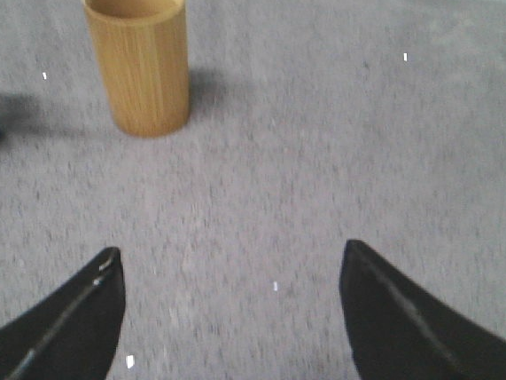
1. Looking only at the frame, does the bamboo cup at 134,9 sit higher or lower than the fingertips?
higher
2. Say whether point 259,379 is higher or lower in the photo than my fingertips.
lower
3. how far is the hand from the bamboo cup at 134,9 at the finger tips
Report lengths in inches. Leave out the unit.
13
